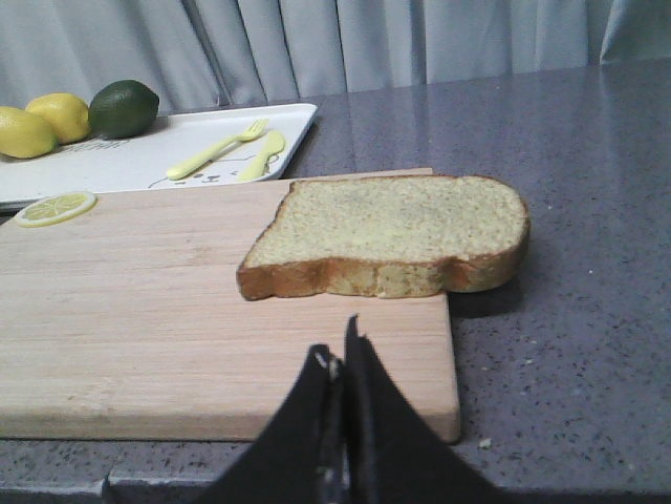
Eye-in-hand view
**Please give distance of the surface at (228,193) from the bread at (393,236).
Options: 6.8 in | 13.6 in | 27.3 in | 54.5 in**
6.8 in

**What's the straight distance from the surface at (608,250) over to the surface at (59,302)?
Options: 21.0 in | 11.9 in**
11.9 in

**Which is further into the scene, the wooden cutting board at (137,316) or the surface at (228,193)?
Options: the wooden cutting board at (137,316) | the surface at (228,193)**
the surface at (228,193)

